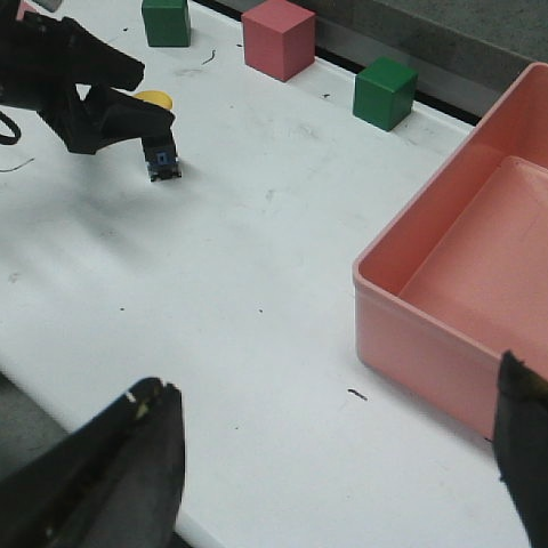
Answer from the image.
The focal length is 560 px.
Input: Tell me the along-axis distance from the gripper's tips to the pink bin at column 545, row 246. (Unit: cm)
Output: About 38.2 cm.
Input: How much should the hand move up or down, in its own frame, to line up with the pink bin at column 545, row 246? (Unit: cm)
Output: 9.4 cm down.
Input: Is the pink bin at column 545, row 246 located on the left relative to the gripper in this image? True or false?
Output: False.
